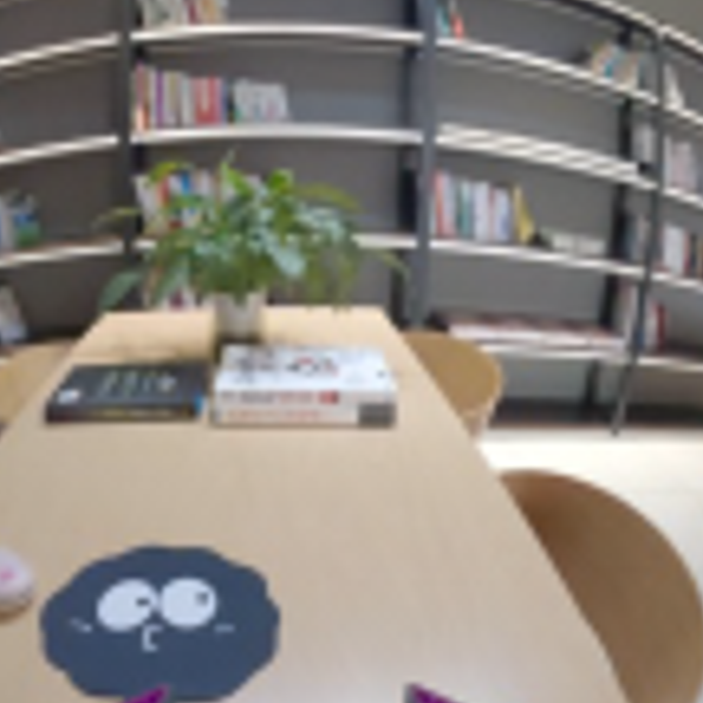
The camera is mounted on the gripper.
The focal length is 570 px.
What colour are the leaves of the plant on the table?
The leaves are green.
please estimate depth for the spot at pixel (491, 257)
8.5 ft
how far the wooden table near (367, 563) from the mouse near (3, 582)
1.2 ft
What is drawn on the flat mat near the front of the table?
A simple cartoon face
The wooden table near (367, 563) or the potted plant near (244, 237), which one's closer?
the wooden table
Tell me if the mouse near (3, 582) is farther away than the spot at pixel (224, 152). (yes/no)
no
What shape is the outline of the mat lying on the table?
It is a rounded shape with a wavy, scalloped edge.
